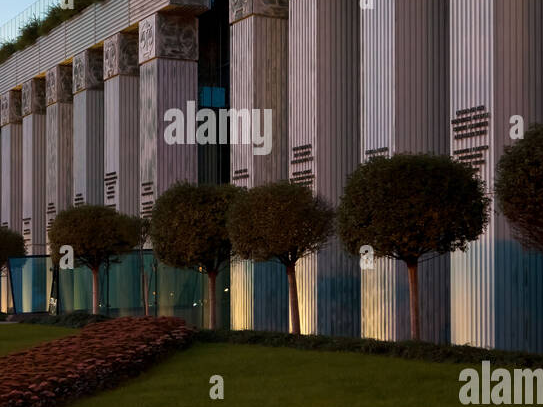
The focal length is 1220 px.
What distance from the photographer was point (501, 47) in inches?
1025

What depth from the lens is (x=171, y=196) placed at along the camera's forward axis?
32.0m

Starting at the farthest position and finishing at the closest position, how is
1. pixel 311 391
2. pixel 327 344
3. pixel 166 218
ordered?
pixel 166 218
pixel 327 344
pixel 311 391

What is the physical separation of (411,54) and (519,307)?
7.59 m

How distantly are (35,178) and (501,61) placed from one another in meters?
33.1

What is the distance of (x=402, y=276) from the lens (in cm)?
2950

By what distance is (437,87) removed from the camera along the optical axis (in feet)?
98.8

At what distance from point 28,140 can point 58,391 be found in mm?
38647

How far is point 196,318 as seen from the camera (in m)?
37.8

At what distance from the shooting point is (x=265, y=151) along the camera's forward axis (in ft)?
117

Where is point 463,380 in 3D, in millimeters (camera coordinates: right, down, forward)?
(2699, 2491, 17402)

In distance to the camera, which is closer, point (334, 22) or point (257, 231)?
point (257, 231)

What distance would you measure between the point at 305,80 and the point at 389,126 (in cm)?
489

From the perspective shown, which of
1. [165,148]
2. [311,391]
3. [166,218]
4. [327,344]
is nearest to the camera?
[311,391]

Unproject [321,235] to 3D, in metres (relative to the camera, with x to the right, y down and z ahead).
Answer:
(1.14, 0.73, 28.18)

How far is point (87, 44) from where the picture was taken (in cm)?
4939

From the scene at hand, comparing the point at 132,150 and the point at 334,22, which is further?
the point at 132,150

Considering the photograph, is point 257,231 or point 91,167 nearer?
point 257,231

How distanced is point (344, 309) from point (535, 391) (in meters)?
16.5

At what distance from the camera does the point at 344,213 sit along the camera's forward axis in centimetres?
2388

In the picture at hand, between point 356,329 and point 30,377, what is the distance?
15126 millimetres

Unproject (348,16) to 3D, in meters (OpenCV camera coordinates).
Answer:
(2.13, -5.18, 33.83)

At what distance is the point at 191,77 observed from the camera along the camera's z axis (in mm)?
43074
